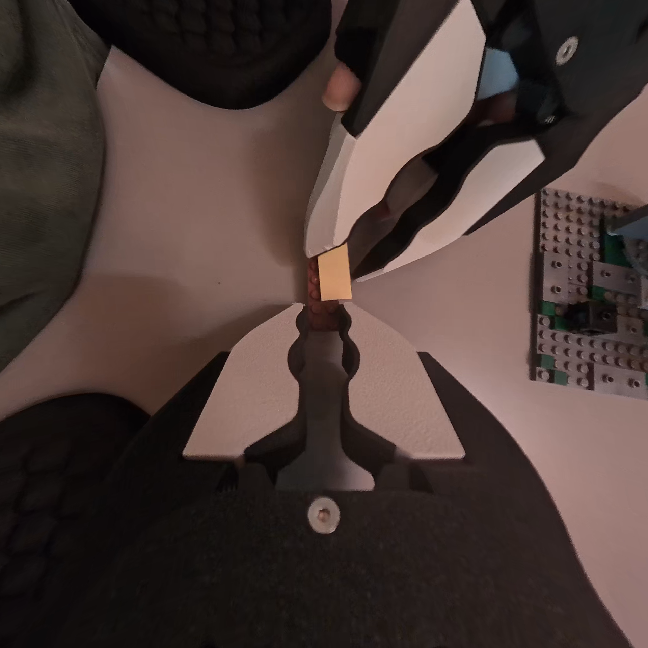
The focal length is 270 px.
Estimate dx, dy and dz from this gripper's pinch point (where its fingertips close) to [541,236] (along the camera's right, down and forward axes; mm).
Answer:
(139, -48, 30)

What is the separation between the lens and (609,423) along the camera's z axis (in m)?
0.161

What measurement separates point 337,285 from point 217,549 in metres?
0.114

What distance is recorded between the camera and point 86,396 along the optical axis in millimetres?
136

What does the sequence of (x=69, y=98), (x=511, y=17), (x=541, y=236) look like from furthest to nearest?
(x=541, y=236) → (x=69, y=98) → (x=511, y=17)

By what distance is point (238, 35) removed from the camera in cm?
16.4

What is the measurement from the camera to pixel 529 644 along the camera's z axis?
0.037 metres

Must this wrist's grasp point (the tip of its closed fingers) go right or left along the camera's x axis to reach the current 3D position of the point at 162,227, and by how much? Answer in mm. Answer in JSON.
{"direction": "left", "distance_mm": 96}

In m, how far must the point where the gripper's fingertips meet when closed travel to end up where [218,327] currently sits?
0.062

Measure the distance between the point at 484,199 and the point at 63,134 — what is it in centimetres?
20.4

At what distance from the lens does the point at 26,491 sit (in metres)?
0.118

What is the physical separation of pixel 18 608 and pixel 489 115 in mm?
284

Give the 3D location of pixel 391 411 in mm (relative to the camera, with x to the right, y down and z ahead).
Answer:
(18, 24, 74)

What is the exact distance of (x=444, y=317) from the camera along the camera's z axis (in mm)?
164

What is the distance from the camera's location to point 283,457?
0.072 metres

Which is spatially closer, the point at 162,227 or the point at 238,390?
the point at 238,390

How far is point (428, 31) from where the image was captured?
7.3cm

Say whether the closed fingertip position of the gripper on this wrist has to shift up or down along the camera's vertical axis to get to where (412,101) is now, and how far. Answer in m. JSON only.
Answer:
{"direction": "up", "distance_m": 0.060}

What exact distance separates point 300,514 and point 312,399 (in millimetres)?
102

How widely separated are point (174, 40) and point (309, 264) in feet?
0.517

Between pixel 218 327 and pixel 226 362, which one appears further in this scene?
pixel 218 327

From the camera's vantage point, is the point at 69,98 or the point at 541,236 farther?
the point at 541,236

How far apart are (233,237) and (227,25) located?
0.127 meters

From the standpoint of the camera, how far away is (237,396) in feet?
0.256

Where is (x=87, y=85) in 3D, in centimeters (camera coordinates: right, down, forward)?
(-13.2, -13.3, 15.2)

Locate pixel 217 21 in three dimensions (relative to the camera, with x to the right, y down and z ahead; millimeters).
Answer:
(-64, -182, 163)

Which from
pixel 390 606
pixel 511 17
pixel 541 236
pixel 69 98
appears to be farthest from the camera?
pixel 541 236
